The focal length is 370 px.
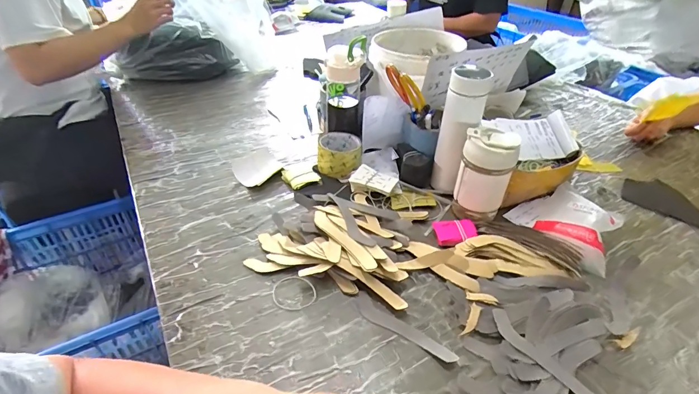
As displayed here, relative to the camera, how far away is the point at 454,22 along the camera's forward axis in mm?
1344

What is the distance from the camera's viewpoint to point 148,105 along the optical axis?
1.023 meters

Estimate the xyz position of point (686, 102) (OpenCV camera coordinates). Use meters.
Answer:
(0.694, -0.194, 0.758)

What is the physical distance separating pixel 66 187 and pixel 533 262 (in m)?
1.179

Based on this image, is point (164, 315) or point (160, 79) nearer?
point (164, 315)

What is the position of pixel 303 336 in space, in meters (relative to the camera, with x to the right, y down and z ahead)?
(-0.058, 0.176, 0.468)

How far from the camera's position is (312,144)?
0.836 metres

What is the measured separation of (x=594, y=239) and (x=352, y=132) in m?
0.461

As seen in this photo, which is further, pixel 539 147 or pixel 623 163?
pixel 623 163

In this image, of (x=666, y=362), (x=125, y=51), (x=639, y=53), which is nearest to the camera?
(x=666, y=362)

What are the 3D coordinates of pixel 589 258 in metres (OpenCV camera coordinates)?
(0.361, 0.093, 0.555)

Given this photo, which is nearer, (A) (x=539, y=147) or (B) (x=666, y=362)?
(B) (x=666, y=362)

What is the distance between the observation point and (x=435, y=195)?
2.231ft

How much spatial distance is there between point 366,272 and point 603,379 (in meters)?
0.305

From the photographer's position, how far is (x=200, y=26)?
46.12 inches

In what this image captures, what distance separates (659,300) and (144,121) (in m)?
1.091

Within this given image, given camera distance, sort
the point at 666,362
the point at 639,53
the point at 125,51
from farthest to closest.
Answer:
the point at 639,53 > the point at 125,51 > the point at 666,362

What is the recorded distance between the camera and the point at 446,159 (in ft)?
2.225

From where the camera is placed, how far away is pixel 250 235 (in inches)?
24.04

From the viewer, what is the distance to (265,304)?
504 millimetres

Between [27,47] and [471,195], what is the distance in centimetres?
106.6

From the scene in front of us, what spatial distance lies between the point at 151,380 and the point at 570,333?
1.538 ft

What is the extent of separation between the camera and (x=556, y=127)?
0.705 meters
